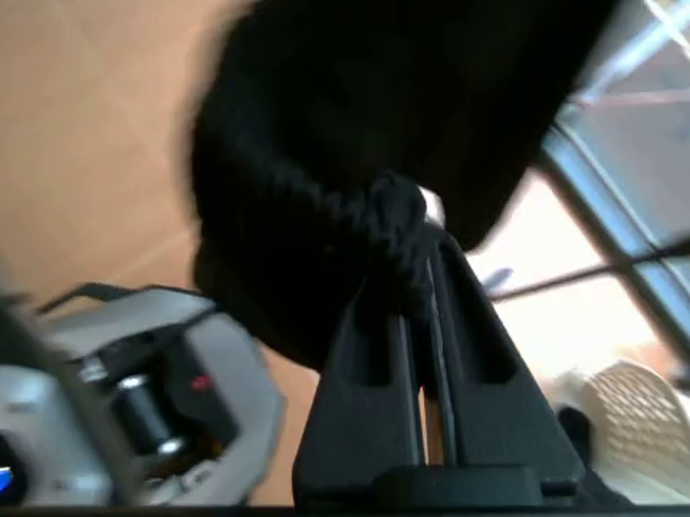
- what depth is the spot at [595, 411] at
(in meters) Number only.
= 1.260
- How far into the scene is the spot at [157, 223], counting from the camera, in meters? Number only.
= 1.258
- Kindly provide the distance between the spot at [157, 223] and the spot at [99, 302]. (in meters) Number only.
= 0.326
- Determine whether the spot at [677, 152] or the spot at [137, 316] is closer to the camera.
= spot at [137, 316]
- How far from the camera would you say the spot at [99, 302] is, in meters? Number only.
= 0.989
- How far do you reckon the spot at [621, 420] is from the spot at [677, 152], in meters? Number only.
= 0.711
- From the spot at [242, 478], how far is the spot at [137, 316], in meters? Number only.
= 0.390
